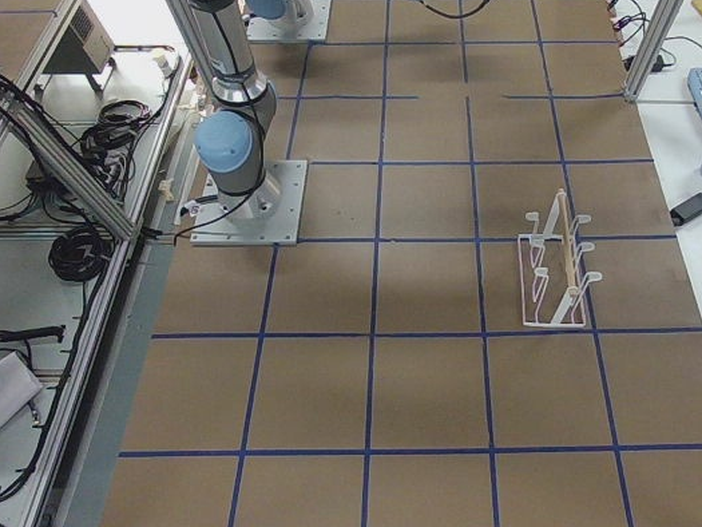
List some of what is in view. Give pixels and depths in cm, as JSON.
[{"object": "black power adapter", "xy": [699, 203], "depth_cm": 130.3}, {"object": "white wire cup rack", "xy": [552, 286], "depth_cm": 111.7}, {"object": "aluminium frame post", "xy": [651, 52], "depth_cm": 126.4}, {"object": "coiled black cables", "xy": [79, 253], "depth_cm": 199.2}]
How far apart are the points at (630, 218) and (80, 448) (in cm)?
193.3
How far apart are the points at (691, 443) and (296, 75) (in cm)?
137.5
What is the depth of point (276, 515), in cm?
89.4
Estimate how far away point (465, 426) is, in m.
0.970
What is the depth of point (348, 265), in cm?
114.9
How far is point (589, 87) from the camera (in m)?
1.444
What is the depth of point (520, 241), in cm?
117.4
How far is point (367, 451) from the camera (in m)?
0.947
